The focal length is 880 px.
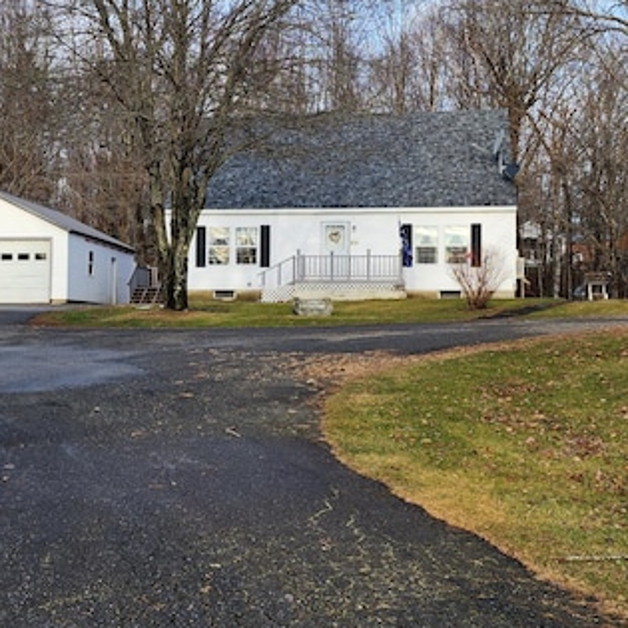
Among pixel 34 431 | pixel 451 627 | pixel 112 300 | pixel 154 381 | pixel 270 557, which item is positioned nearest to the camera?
pixel 451 627

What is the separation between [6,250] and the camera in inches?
1147

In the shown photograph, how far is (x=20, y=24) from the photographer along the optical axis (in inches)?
826

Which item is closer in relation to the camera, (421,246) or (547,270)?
(421,246)

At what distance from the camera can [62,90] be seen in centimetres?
1866

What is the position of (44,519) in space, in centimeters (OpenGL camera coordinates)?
(-161, -123, -520)

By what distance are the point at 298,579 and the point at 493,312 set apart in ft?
56.3

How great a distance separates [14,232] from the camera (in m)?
29.0

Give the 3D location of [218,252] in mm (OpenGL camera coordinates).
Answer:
(-3090, 1995, -27937)

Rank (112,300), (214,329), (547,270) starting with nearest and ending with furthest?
(214,329)
(112,300)
(547,270)

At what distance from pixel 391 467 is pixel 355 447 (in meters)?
0.61

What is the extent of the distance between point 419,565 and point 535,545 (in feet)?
2.70

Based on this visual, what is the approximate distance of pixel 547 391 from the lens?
366 inches

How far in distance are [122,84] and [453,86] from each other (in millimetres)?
23067

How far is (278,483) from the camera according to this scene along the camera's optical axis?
6098 mm

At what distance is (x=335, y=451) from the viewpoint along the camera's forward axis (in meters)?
7.10

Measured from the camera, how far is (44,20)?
19.5m

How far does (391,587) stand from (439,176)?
2481cm

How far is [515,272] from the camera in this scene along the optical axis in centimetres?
2771

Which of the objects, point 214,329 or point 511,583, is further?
point 214,329

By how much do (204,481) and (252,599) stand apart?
2.04m

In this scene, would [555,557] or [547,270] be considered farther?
[547,270]

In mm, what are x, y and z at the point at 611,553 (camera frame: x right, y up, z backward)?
(1601, -1292, -4973)
